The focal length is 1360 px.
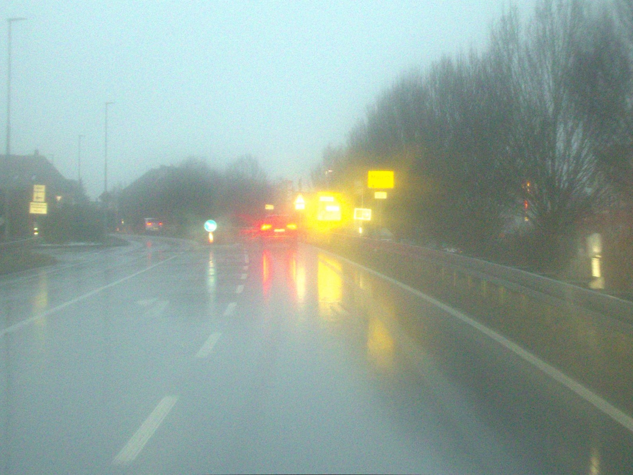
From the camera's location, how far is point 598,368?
13.5 m

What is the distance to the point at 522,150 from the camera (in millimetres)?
32960

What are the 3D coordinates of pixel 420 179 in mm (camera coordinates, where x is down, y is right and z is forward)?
(-2039, 3703, 48357)

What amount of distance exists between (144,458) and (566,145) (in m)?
24.3

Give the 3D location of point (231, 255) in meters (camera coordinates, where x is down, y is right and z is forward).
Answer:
(0.93, -4.38, 69.65)

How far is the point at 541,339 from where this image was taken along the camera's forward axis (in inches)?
627

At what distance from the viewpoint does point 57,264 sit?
7159 centimetres

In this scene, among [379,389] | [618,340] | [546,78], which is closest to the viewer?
[618,340]

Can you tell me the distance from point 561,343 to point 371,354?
32.8 metres

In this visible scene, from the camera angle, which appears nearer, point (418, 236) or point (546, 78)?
point (546, 78)

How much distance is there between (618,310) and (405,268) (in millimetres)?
35065

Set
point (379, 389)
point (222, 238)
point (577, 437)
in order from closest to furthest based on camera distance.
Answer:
point (577, 437), point (379, 389), point (222, 238)

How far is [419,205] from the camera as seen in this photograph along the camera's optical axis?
48.3 meters

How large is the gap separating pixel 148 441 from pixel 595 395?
4146 mm

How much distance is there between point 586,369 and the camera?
13.3 meters

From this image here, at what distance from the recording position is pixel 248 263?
6963 cm

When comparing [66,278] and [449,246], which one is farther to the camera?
[66,278]

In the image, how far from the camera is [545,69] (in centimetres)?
3230

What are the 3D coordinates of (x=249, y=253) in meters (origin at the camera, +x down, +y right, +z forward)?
(0.80, -3.46, 69.66)

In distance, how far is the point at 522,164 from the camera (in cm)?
3363

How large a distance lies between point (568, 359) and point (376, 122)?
34920 millimetres

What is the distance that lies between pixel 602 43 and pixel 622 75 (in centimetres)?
82

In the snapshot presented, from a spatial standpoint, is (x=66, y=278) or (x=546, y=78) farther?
(x=66, y=278)
